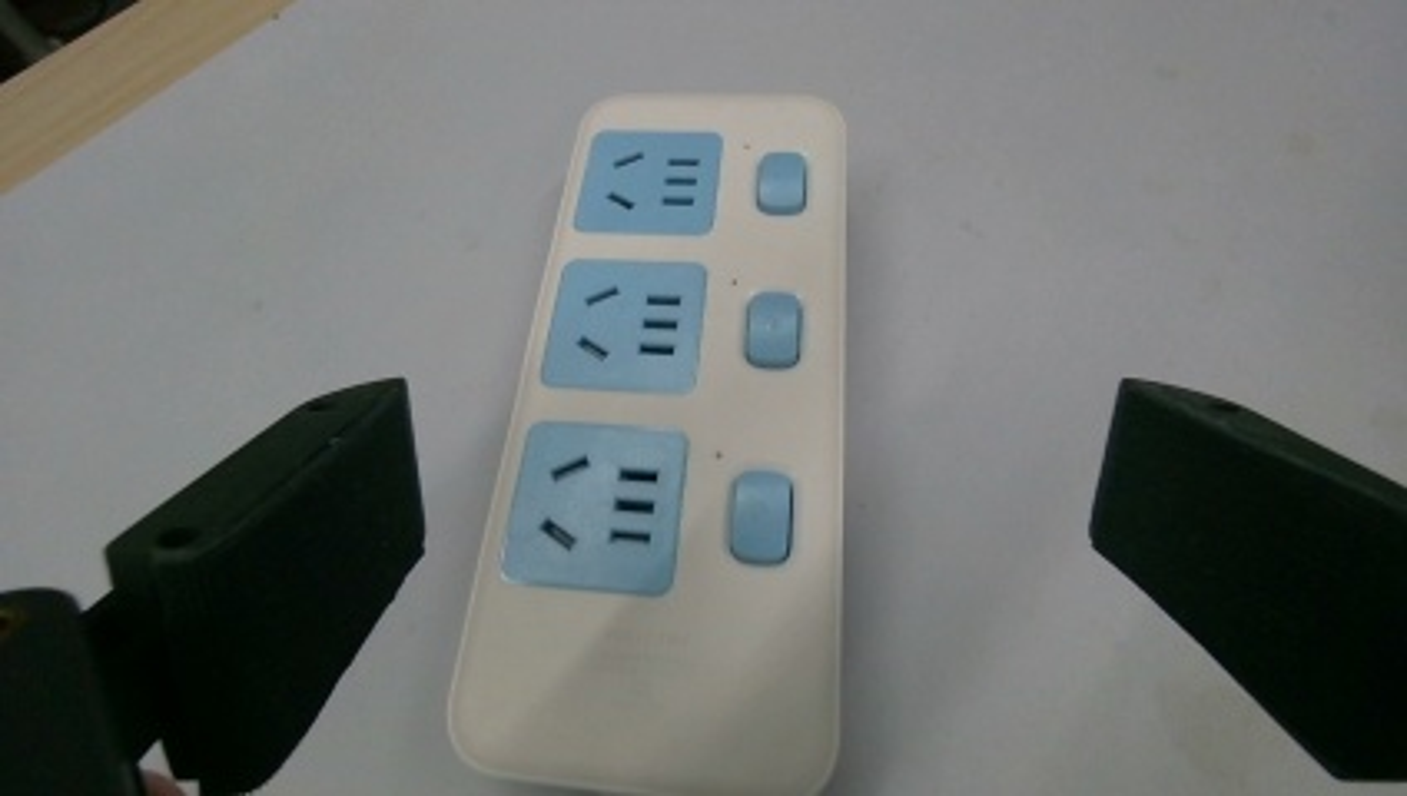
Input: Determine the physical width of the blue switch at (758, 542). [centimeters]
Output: 1.2 centimeters.
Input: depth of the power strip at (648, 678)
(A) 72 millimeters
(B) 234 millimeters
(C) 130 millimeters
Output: C
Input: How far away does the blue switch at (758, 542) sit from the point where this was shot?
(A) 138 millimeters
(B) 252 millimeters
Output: A
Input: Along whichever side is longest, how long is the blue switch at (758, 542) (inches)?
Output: 0.7 inches.
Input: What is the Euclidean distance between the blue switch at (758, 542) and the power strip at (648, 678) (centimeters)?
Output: 3.2 centimeters.
